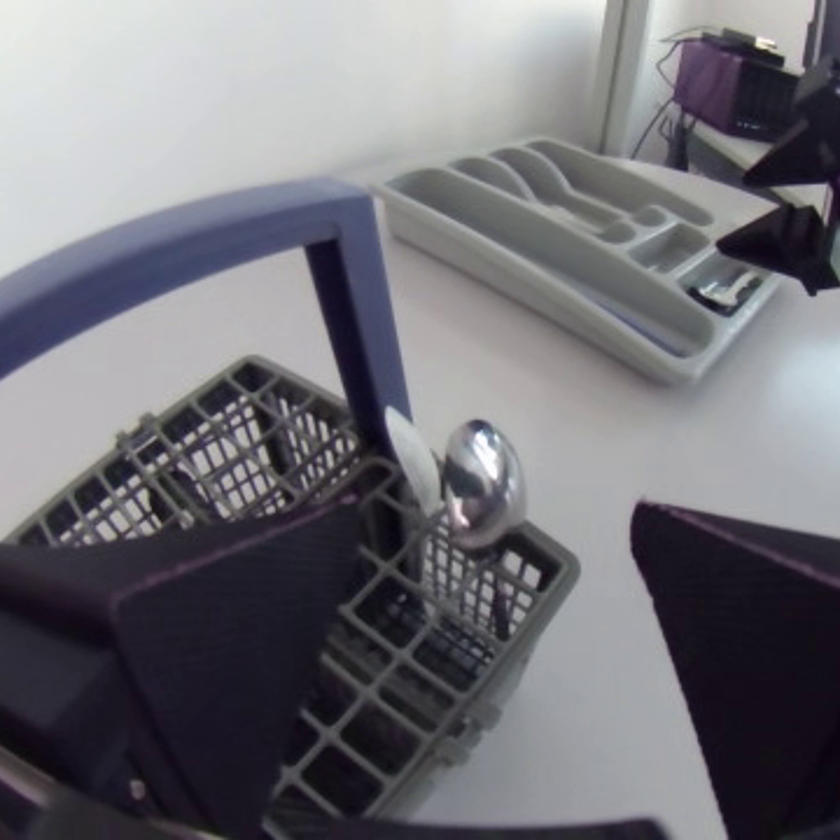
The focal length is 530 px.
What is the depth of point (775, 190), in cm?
85.2
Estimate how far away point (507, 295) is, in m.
0.446
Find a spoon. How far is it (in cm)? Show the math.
Pixel: (481, 481)
Endpoints: (466, 423), (495, 539)
Apparent size = sqrt((495 - 466)**2 + (539 - 423)**2) = 120 px
Actual size ~ 3.1 cm
Depth = focal length * actual size / apparent size = 530 * 3.1 / 120 = 13.7 cm
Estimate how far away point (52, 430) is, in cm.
29.4
